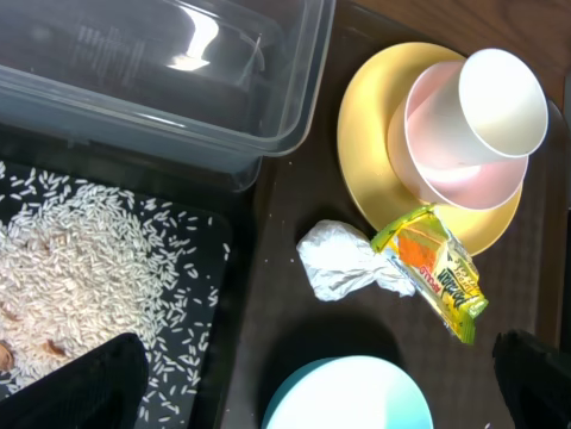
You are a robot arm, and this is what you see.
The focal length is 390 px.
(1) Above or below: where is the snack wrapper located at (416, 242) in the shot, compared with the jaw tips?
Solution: Above.
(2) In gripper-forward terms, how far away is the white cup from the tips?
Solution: Approximately 7.6 inches.
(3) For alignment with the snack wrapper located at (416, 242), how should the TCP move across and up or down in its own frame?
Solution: 2.8 inches right / 2.6 inches down.
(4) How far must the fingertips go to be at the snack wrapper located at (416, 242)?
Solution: Approximately 7.7 inches.
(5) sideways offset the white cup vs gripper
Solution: 4.3 inches right.
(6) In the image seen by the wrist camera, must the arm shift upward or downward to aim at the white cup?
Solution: Up.
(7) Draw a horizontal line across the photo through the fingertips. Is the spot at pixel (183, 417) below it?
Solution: Yes.
